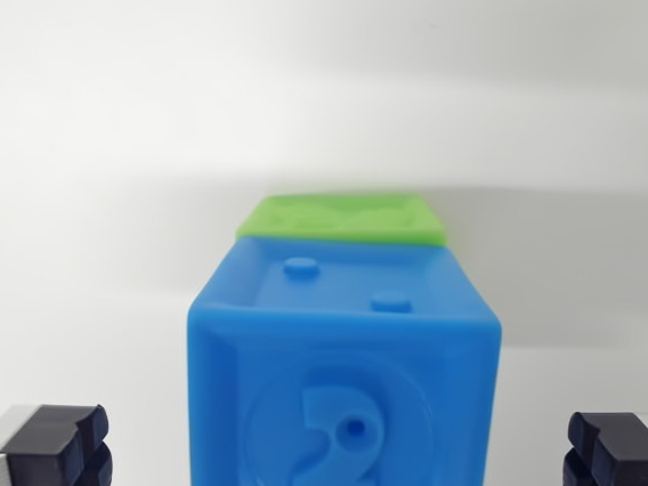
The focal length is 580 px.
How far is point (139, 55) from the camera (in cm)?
18.4
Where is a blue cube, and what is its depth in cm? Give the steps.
Location: (345, 356)
Endpoints: (189, 390), (493, 390)
Apparent span = 493 − 189 = 304 px
Real span ≈ 5.3 cm
Depth = focal length × real span ÷ apparent span = 580 × 5.3 ÷ 304 = 10.1 cm
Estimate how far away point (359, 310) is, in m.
0.102
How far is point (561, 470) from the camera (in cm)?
22.8
